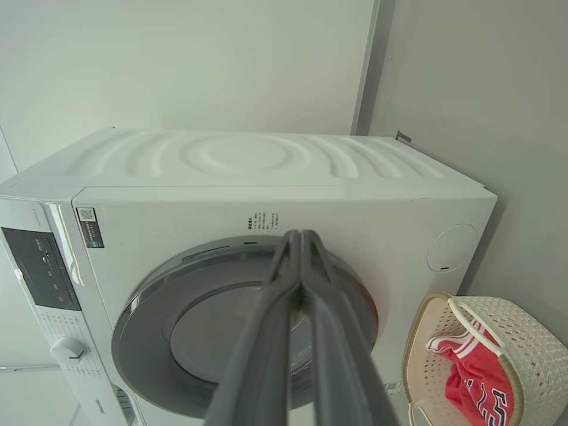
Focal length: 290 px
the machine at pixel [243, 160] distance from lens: 58.9 centimeters
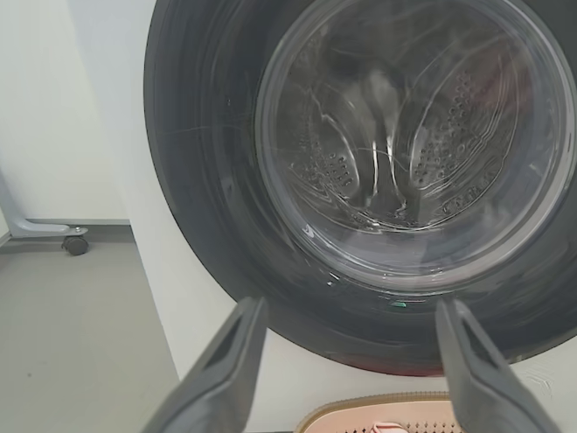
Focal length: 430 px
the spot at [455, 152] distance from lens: 43.8 centimeters
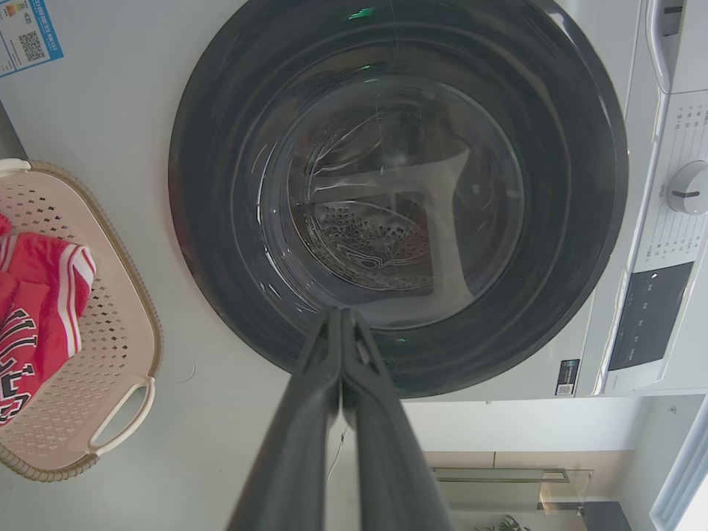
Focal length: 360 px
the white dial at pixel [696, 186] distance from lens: 35.6 centimeters
